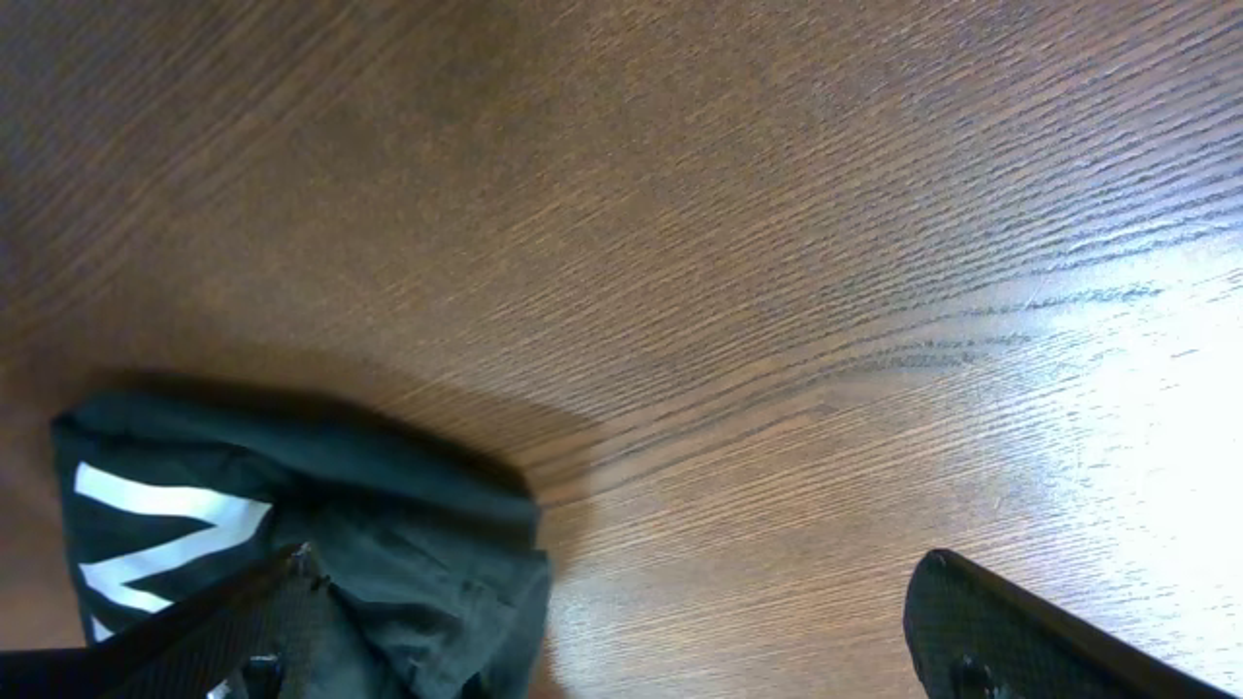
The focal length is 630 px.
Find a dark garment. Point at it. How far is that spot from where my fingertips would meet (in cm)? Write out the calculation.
Where the fingertips would meet: pixel (614, 578), depth ≈ 9.5 cm
Dark garment: pixel (201, 486), depth ≈ 27.9 cm
Forward = object depth − fingertip depth = 27.9 − 9.5 = 18.4 cm
Right of the fingertips ≈ -18.5 cm
Down from the fingertips ≈ 2.7 cm
Straight-line distance = √(forward² + right² + down²) = √(18.4² + (-18.5)² + 2.7²) = 26.2 cm
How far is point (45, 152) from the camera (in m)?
0.24
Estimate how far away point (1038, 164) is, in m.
0.17
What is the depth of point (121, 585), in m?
0.28
